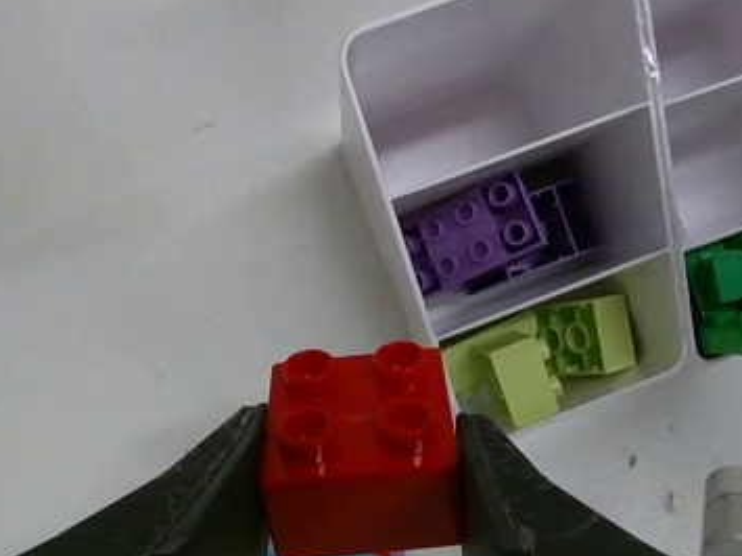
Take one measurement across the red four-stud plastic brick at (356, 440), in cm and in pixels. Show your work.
Actual size ≈ 3.4 cm
Opposite edges: (349, 358), (367, 552)
Size in pixels = sqrt((367 - 349)^2 + (552 - 358)^2) = 195 px
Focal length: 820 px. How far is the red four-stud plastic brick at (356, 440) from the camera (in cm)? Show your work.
Depth = focal length * actual size / size in pixels = 820 * 3.4 / 195 = 14.3 cm
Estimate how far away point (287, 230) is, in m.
0.374
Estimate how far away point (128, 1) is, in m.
0.365
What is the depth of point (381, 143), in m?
0.372
